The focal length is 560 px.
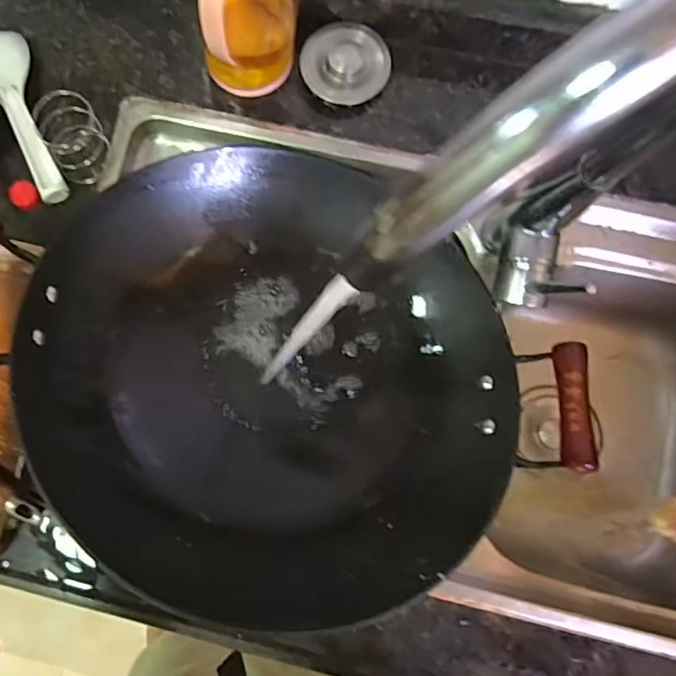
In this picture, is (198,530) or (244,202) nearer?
(198,530)

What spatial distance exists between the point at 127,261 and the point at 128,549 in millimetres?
256

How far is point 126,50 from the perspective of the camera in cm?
53.9

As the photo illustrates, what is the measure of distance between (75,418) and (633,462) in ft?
2.097

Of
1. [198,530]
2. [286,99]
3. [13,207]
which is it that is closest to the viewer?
[198,530]

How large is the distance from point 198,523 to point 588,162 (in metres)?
0.398

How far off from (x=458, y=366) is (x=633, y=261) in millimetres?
210

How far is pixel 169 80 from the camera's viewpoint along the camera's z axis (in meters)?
0.541

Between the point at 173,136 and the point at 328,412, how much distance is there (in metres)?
0.317

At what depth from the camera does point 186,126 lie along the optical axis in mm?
537

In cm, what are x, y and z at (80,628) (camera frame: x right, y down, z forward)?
(-56.9, 64.3, 113.6)

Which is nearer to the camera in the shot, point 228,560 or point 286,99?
point 228,560

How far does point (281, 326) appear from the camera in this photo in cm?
58.3

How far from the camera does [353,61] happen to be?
1.828 feet

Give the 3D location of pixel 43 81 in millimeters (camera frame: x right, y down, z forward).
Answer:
(-294, -256, 514)

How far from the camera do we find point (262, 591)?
1.482 ft

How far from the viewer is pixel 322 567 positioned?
46.3 centimetres

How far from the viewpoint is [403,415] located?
560mm

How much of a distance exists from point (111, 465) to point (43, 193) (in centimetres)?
25.8

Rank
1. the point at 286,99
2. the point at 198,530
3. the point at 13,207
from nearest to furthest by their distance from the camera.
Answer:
the point at 198,530 < the point at 13,207 < the point at 286,99

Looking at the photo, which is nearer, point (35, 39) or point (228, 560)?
point (228, 560)

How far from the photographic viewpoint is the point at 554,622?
1.682 ft

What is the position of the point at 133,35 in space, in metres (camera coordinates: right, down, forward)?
(-0.210, -0.308, 0.544)
